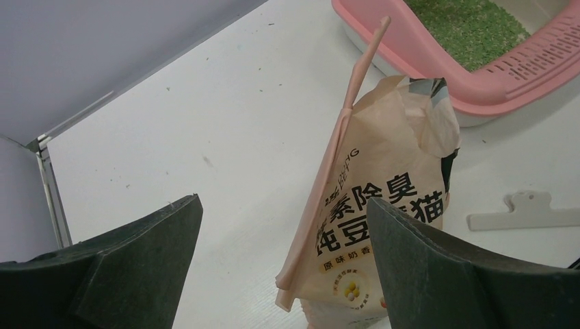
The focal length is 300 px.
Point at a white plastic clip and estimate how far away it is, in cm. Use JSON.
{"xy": [530, 215], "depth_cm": 37.1}
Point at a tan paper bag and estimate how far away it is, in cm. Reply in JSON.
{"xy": [393, 145], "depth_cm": 20.6}
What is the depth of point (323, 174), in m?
0.162
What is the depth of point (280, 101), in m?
0.530
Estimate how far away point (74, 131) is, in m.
0.604
